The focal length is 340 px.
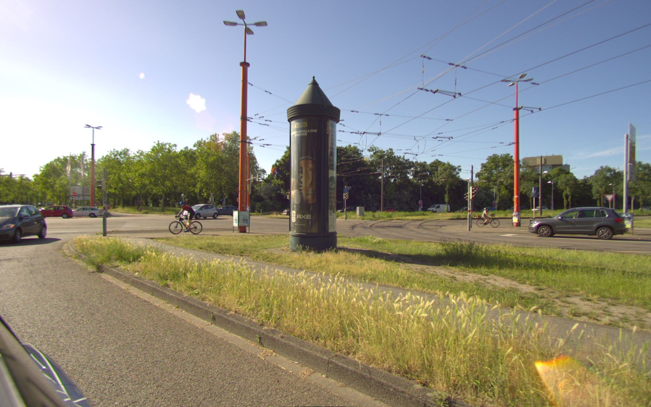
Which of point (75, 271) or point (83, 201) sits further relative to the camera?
point (83, 201)

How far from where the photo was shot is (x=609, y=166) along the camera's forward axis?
52423 millimetres

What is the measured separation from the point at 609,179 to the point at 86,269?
67353mm

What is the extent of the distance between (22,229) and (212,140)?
63.1 meters

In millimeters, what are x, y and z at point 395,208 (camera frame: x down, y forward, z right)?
(1299, 71884, 15993)

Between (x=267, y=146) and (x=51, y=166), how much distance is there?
70.5m

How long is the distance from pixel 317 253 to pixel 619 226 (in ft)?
54.6

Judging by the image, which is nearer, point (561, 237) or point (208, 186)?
point (561, 237)

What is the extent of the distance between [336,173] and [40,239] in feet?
50.7

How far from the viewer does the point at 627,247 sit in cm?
1239

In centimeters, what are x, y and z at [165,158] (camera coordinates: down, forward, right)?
(-833, 6693, -3063)

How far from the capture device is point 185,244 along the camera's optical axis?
12.7 m

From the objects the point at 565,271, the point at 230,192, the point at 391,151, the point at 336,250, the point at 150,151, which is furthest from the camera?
the point at 391,151

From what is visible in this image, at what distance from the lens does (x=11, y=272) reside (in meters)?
7.85

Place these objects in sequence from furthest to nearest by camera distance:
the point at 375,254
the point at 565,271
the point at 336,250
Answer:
1. the point at 336,250
2. the point at 375,254
3. the point at 565,271

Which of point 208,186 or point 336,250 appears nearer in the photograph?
point 336,250

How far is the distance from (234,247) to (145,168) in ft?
207

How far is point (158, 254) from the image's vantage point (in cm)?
845

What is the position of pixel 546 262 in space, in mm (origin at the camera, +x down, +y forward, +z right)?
(1361, 7850, 5240)

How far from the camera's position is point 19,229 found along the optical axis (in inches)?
572

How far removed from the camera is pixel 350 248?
11127 millimetres

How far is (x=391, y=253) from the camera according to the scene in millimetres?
10429

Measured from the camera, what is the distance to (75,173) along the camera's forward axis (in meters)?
60.0
